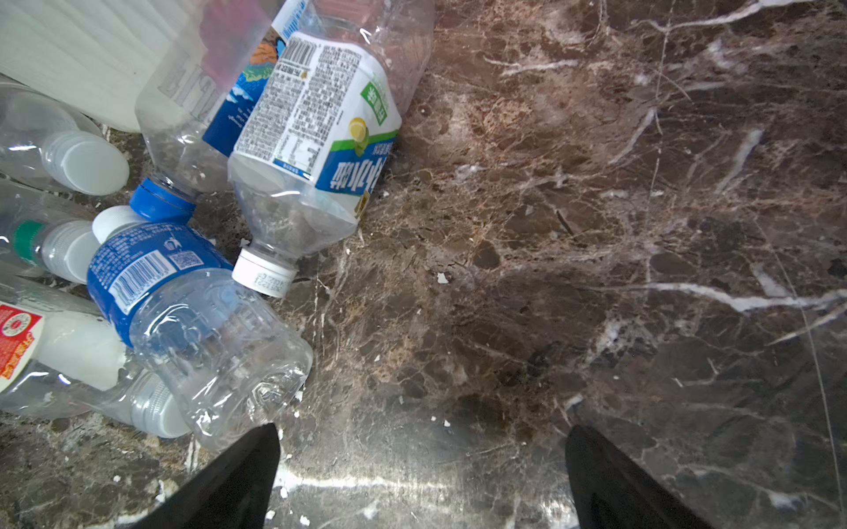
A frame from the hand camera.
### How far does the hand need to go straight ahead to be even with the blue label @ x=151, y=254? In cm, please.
8.7 cm

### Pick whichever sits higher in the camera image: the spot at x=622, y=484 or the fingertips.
the fingertips

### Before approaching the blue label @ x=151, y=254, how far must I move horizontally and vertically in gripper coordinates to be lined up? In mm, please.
143 mm to the left, 24 mm up

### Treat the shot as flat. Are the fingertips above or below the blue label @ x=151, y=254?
below

